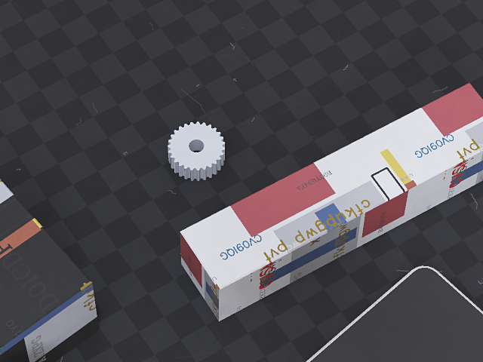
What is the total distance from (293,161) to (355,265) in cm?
8.0

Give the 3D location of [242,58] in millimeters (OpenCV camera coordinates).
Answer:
(1, -78, 1106)

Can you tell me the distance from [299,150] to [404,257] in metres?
0.096

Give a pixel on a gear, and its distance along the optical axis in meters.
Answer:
[199, 160], 1.053 meters

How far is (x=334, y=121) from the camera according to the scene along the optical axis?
3.553ft

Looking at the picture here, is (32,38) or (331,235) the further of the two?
(32,38)

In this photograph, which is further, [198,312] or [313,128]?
[313,128]

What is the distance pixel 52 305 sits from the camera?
3.111 ft

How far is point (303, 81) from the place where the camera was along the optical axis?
1.098 metres

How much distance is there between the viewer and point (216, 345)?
1004 millimetres

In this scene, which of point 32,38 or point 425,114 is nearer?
point 425,114

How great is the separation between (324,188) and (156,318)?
12.3 cm

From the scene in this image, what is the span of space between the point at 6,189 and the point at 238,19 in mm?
218

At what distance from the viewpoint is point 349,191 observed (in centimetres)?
100.9

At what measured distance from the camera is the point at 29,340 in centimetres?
95.3

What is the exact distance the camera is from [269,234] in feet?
3.261

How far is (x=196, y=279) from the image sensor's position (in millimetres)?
1013

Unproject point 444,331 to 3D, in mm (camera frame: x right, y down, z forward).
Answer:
(117, 87, 1001)
